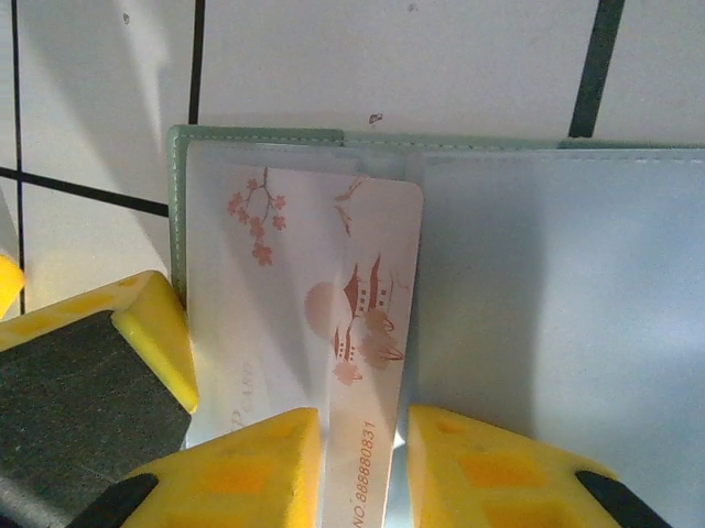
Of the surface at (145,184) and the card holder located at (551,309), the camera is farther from the surface at (145,184).
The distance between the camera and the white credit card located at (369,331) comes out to 92 mm.
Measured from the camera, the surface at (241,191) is 105 mm away.
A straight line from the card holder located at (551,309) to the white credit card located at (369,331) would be 36 mm long.
